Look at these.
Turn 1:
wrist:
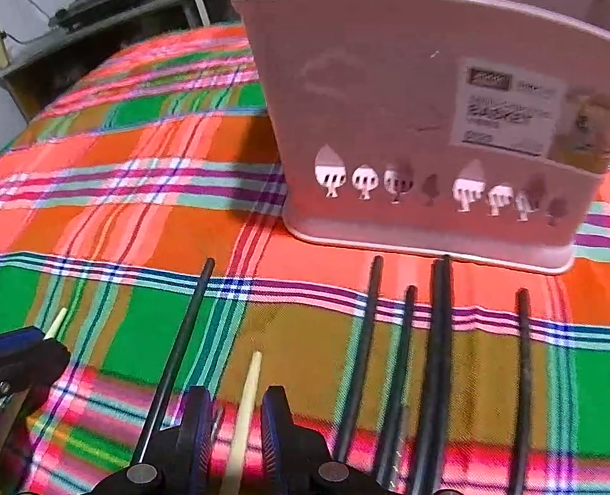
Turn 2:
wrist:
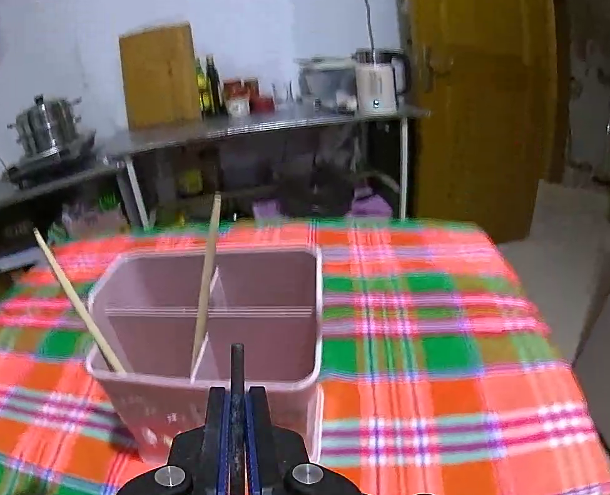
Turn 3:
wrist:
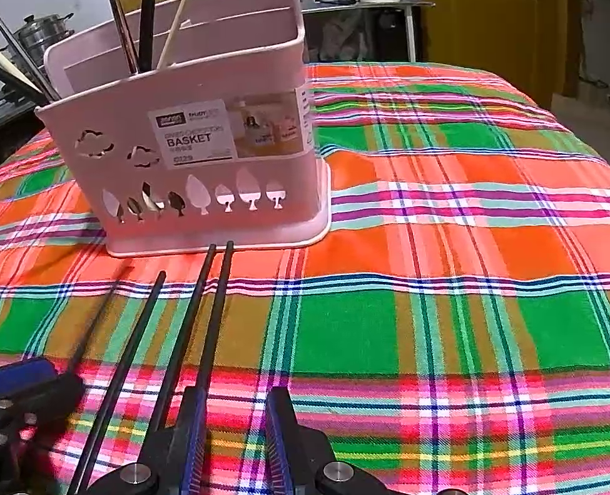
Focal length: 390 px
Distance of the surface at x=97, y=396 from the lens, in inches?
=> 5.9 inches
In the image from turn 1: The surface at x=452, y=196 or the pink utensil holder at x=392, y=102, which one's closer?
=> the pink utensil holder at x=392, y=102
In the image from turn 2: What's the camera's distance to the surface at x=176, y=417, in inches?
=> 8.6 inches
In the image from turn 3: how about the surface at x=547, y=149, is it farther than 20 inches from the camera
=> no
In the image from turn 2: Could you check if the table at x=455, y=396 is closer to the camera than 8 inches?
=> no
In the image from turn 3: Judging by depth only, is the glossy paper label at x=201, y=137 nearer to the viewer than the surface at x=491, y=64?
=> yes
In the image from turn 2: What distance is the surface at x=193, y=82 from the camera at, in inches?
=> 57.6 inches
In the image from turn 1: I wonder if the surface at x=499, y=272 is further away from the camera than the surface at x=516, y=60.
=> yes
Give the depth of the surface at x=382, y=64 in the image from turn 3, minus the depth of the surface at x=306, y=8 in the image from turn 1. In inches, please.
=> 16.5 inches
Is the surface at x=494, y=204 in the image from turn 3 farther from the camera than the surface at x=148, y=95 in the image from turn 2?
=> no
